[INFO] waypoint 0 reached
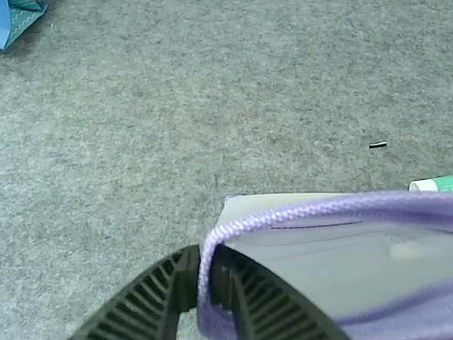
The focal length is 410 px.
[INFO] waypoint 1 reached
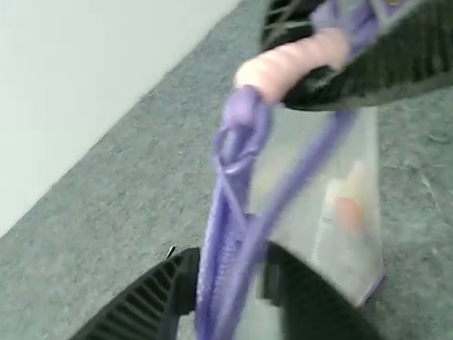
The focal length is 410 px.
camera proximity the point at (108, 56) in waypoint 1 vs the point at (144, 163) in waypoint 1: the point at (144, 163) in waypoint 1
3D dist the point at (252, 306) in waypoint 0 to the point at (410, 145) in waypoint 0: 23 centimeters
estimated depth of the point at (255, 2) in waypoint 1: 44 centimeters
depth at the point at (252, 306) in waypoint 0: 10 centimeters
